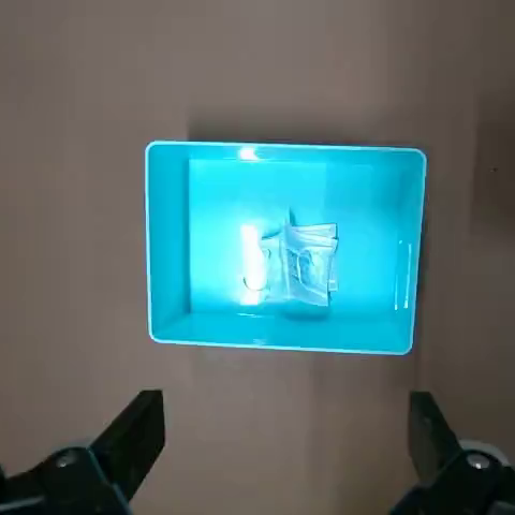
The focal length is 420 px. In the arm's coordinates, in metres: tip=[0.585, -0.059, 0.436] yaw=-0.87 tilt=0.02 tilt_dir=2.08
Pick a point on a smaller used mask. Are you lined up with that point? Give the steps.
Smaller used mask: pixel (307, 264)
Going straight down, the gripper lands at: (317, 262)
Gap right in the image ≈ -0.013 m
Gap up in the image ≈ -0.003 m
Image right, in the arm's axes = (cos(yaw), sin(yaw)) = (cos(-0.87), sin(-0.87)) = (0.645, -0.764)
Image up, in the arm's axes = (-sin(yaw), cos(yaw)) = (0.764, 0.645)
Move = gap right × image right + gap up × image up = -0.013 × (0.645, -0.764) + (-0.003) × (0.764, 0.645) = (-0.011, 0.008) m
Goal = tip + move = (0.585, -0.059) + (-0.011, 0.008) = (0.574, -0.051) m
Length of the move = √((-0.011)² + 0.008²) = 0.014 m
Lined up (within 0.02 m)? 0.014 < 0.02, so yes
